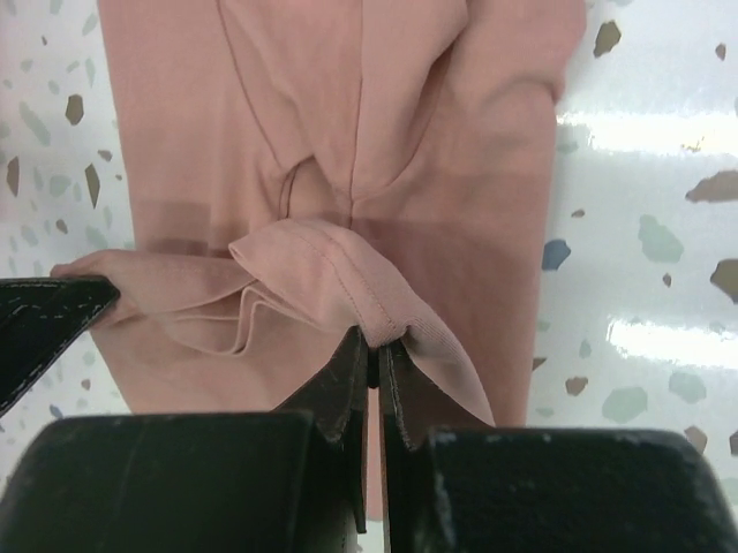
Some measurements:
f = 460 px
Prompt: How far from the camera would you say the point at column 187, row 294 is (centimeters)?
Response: In this image, the depth of the point at column 187, row 294 is roughly 20.5 centimeters.

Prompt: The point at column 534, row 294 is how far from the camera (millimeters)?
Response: The depth of the point at column 534, row 294 is 195 millimeters.

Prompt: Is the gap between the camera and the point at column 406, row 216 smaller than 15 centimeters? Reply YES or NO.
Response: NO

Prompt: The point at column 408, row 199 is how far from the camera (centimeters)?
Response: The range from the camera to the point at column 408, row 199 is 20.0 centimeters.

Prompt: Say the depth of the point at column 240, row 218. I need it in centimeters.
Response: The point at column 240, row 218 lies at roughly 23.0 centimeters from the camera.

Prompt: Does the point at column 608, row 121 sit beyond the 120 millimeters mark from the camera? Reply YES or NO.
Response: YES

